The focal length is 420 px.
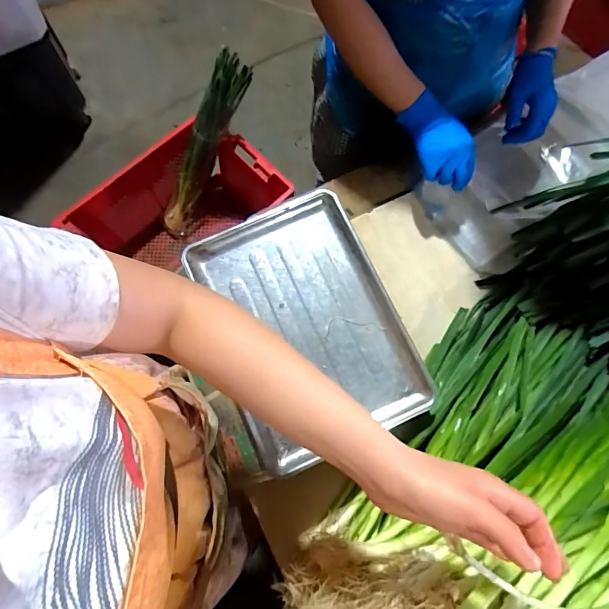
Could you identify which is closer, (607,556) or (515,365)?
(607,556)

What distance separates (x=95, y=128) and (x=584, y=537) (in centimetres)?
196.1

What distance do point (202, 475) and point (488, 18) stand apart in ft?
2.475

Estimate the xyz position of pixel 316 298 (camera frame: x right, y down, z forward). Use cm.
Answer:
(1.7, -0.9, 59.6)

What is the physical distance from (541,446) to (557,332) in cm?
18.1

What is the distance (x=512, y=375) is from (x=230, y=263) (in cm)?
42.8

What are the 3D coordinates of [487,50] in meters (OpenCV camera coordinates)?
(0.296, -0.412, 0.678)

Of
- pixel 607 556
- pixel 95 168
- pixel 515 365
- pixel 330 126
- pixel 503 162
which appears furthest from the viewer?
pixel 95 168

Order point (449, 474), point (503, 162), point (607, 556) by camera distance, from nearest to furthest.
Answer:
point (449, 474)
point (607, 556)
point (503, 162)

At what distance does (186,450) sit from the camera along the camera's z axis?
0.485 metres

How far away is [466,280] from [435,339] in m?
0.121

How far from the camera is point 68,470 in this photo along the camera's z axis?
23.4 centimetres

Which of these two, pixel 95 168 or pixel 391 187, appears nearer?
pixel 391 187

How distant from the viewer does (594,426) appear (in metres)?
0.542

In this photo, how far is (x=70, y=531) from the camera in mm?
223

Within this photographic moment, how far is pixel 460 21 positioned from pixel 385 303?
44.3 cm

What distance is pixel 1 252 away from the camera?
23.3 centimetres

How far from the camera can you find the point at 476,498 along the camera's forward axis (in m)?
0.283

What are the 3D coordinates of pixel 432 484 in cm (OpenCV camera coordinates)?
(8.6, 12.1, 28.9)

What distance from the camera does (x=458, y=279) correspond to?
29.19 inches

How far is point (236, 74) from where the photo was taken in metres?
1.227

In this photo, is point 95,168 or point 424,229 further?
point 95,168

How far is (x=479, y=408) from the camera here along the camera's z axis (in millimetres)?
588
